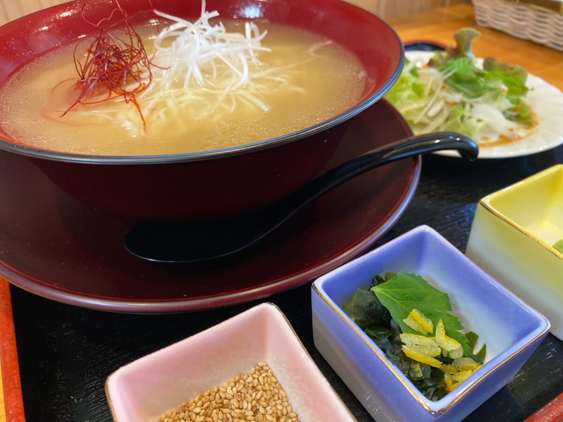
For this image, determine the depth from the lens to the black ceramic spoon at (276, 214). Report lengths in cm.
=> 28.3 centimetres
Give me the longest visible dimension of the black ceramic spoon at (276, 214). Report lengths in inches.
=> 6.3 inches
